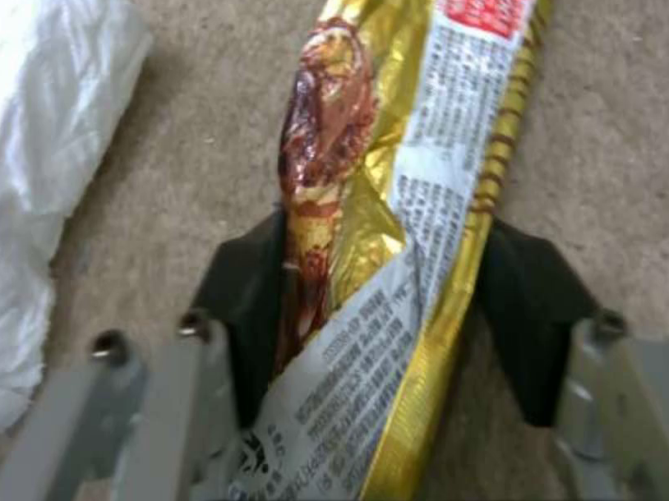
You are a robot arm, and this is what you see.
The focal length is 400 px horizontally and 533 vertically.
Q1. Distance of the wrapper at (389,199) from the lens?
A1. ~11.8 centimetres

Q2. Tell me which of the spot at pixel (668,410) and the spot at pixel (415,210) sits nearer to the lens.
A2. The spot at pixel (668,410)

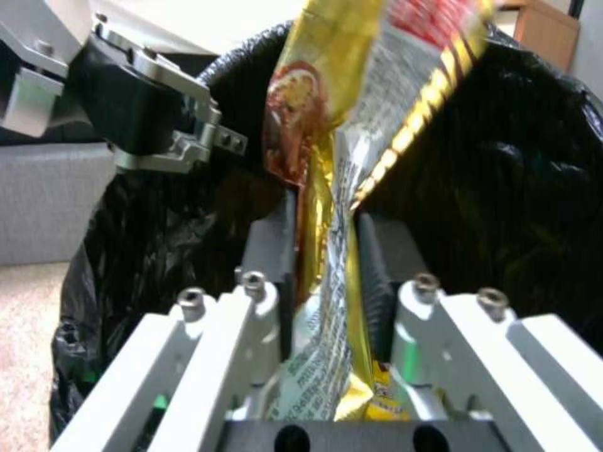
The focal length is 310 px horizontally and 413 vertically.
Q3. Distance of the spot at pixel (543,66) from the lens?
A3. ~13.4 centimetres

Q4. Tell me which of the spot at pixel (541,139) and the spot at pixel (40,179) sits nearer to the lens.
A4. The spot at pixel (541,139)

